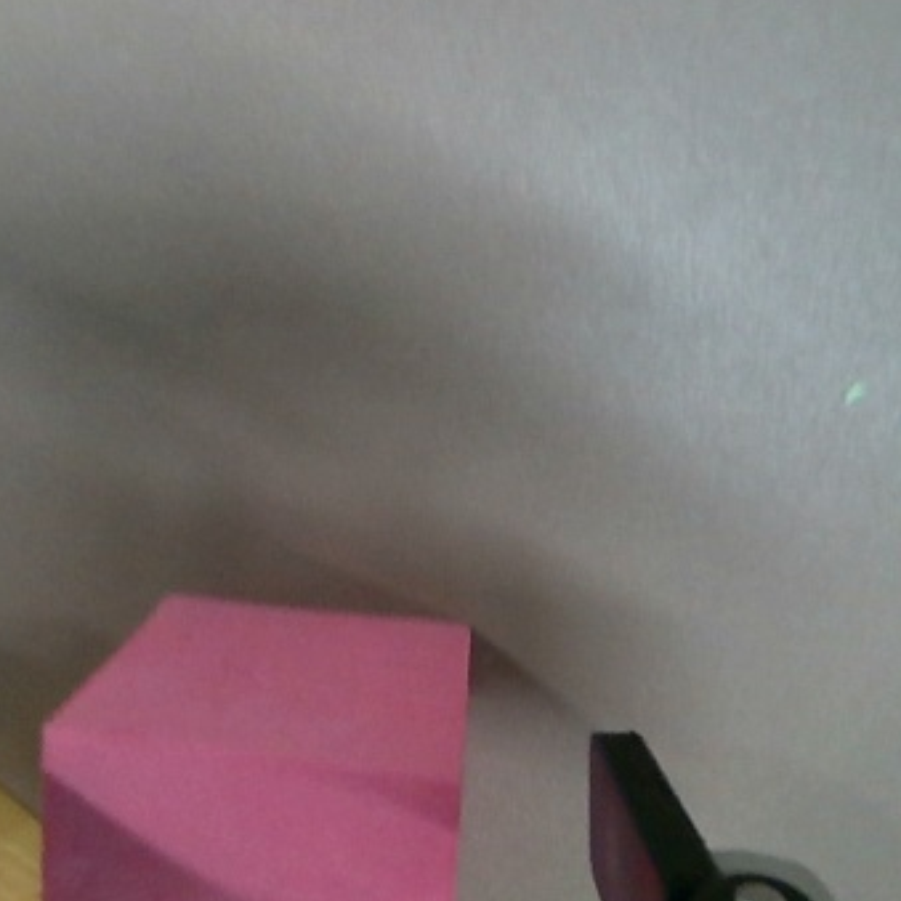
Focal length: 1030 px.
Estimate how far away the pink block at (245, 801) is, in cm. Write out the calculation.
Actual size ≈ 5.5 cm
Edges: (46, 801), (458, 801)
Size in the image = 458 - 46 = 412 px
Distance from the camera = focal length * actual size / size in the image = 1030 * 5.5 / 412 = 13.8 cm
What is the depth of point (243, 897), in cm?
13.6
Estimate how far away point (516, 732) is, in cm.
19.1
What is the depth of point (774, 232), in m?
0.175
